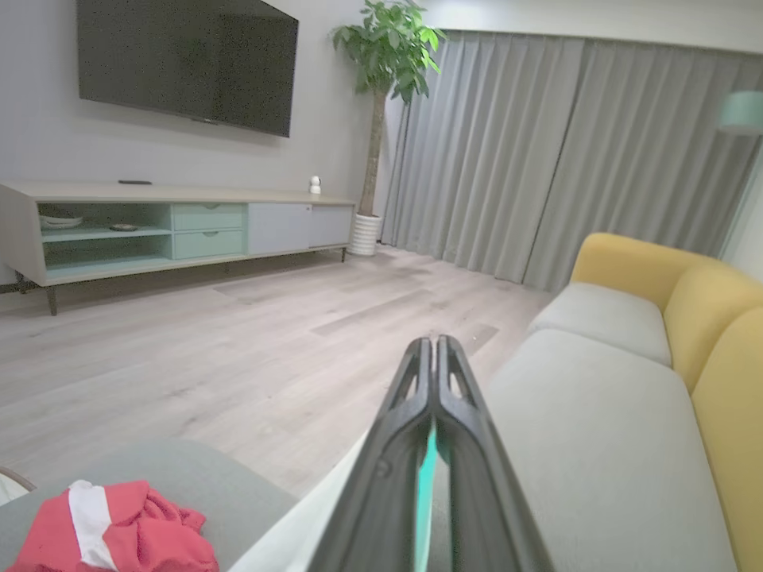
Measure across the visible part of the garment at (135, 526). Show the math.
Actual size ≈ 17.8 cm
Opposite edges: (32, 526), (201, 526)
Apparent size = 201 − 32 = 169 px
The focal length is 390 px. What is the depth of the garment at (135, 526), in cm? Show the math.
Depth = focal length × actual size / apparent size = 390 × 17.8 / 169 = 41.1 cm
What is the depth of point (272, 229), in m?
2.492
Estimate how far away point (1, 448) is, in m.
0.968
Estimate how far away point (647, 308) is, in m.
2.190
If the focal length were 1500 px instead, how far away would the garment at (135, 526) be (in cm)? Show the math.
Depth = focal length × actual size / apparent size = 1500 × 17.8 / 169 = 158.0 cm
